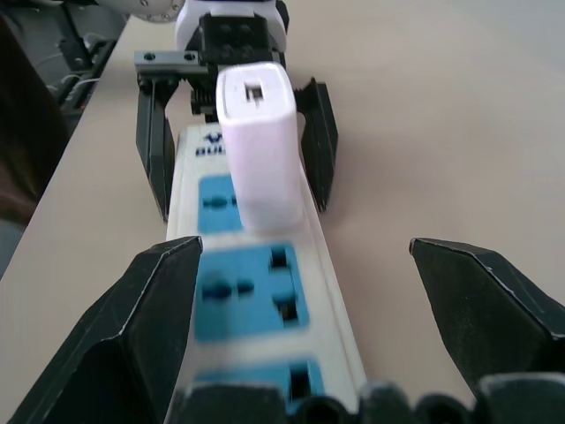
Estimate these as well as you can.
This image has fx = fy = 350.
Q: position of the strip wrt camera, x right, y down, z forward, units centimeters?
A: (-0.7, 2.6, 11.3)
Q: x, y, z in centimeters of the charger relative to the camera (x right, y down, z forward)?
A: (-0.5, -1.9, 10.8)
